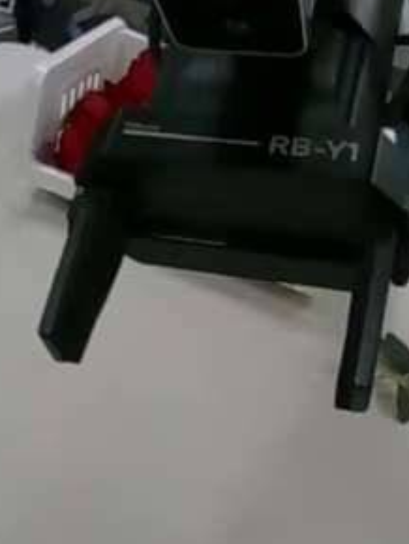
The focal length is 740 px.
point (239, 282) range from camera ... 75.4 centimeters
point (374, 269) camera depth ... 24.4 centimeters
camera range to point (235, 126) ... 25.7 centimeters
